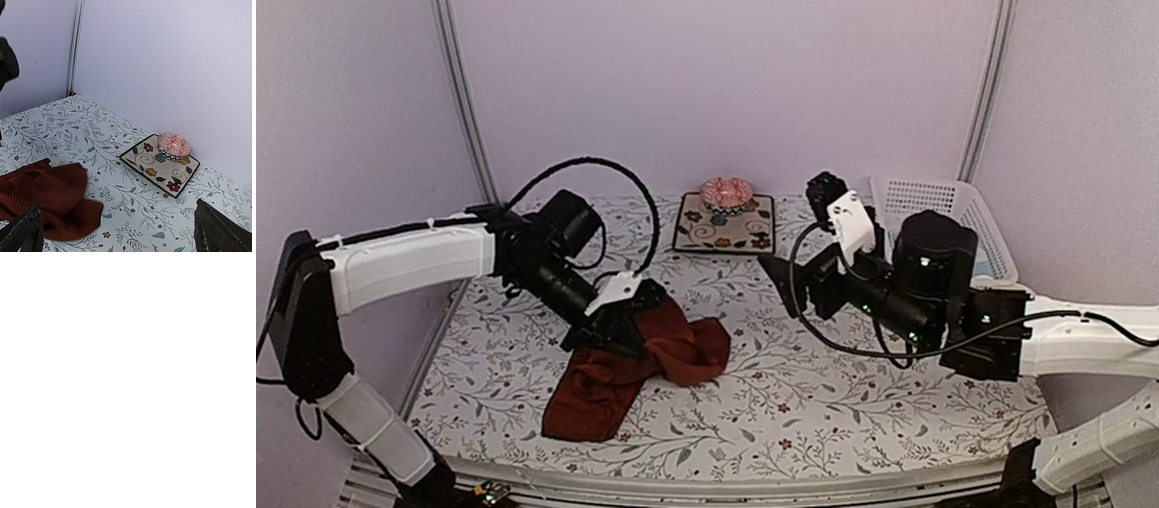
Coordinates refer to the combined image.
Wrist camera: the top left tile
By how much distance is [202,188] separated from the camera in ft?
1.665

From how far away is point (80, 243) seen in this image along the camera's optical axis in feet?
1.001

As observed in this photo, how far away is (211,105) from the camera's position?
532 mm

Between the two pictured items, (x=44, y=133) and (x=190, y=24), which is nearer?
(x=190, y=24)

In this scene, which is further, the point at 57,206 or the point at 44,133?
the point at 44,133

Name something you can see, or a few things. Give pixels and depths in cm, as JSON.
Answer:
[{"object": "round red-patterned bowl", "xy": [173, 144], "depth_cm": 61.1}, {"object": "square scroll-patterned mat", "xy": [160, 165], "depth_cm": 54.8}]

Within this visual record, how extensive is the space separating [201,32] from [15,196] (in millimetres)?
677

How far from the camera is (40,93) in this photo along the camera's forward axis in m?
0.764

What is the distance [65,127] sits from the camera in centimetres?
62.0

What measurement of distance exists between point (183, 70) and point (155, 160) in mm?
308

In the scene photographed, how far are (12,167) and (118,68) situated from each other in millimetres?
525

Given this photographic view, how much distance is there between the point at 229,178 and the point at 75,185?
20.84 inches

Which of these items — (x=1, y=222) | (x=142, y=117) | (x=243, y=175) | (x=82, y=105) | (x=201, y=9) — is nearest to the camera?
(x=1, y=222)

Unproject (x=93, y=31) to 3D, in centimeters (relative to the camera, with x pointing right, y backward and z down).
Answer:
(-13.9, -69.5, -41.3)

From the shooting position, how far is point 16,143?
0.491m

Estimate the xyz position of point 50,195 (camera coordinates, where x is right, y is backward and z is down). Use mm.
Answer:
(-174, -371, 162)

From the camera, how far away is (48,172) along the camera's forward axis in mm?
421

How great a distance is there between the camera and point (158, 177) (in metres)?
0.502
